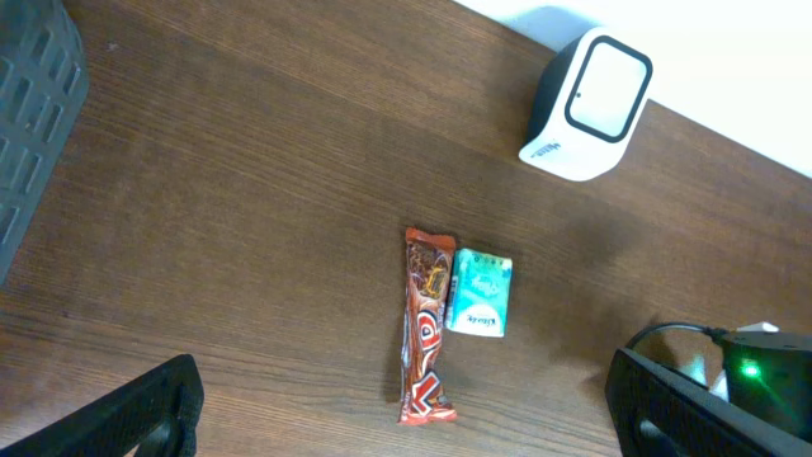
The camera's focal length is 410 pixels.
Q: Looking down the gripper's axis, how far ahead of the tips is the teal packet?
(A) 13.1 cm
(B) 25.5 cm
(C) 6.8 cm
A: (B)
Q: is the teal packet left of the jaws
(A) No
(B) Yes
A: (A)
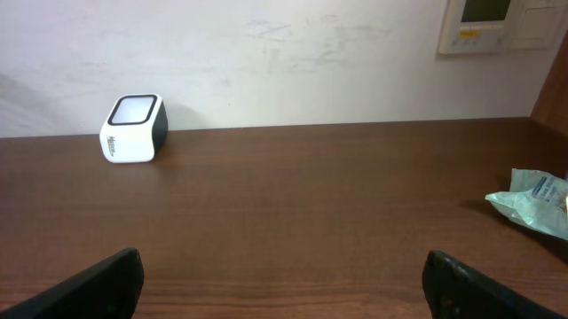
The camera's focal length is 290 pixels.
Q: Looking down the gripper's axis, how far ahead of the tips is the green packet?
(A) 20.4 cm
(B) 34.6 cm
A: (A)
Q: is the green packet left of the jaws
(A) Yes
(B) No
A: (B)
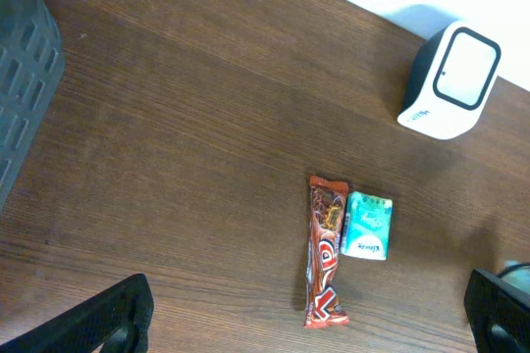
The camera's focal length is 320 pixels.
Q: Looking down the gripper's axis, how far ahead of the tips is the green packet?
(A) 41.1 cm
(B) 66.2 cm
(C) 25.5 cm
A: (C)
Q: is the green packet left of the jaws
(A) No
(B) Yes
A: (A)
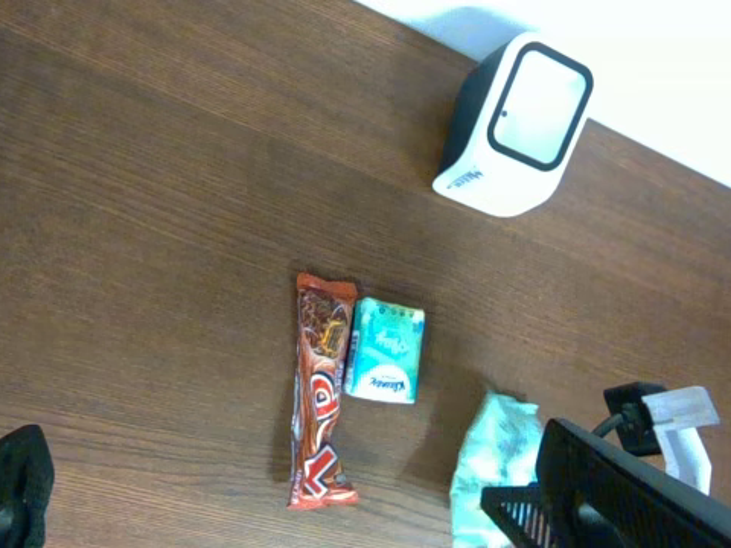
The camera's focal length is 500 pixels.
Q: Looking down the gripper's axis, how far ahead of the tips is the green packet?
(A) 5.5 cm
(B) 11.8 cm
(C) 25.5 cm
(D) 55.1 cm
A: (C)
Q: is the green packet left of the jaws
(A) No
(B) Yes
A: (A)
